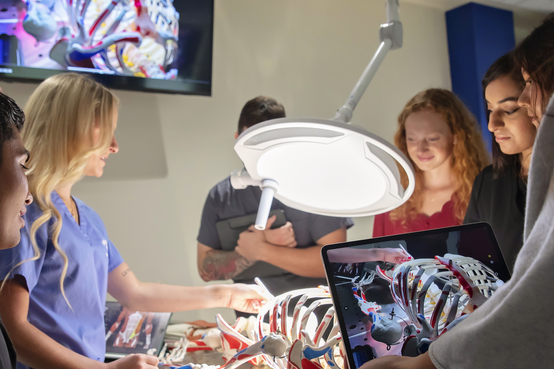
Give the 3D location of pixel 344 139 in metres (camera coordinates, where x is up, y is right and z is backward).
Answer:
(0.08, 0.11, -1.05)

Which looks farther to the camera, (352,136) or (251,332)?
(251,332)

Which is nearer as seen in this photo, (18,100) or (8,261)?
(8,261)

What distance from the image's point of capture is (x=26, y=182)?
1.02 meters

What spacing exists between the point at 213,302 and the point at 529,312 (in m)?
1.31

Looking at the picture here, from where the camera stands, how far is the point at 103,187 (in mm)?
3123

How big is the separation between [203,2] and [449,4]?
6.78 ft

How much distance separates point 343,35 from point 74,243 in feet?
9.96

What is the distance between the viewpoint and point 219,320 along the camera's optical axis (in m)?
1.56

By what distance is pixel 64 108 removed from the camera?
1516 mm

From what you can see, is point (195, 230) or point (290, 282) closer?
point (290, 282)

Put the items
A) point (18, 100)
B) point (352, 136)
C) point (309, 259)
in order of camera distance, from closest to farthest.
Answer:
point (352, 136), point (309, 259), point (18, 100)

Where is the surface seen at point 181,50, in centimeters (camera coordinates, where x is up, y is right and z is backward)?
(70, -50, -320)

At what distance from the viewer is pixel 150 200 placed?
3.26 m

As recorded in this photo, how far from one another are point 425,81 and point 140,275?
97.5 inches

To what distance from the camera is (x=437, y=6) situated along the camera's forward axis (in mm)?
4541

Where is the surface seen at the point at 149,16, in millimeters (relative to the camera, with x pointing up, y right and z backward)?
(843, -646, -3076)

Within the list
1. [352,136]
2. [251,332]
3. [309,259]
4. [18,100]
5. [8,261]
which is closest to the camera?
[352,136]

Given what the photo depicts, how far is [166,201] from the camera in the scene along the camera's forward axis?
3.32m

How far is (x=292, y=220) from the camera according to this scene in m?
2.44

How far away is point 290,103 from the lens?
150 inches

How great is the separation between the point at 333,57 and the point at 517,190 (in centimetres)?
245

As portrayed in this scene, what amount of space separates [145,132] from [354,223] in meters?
1.29
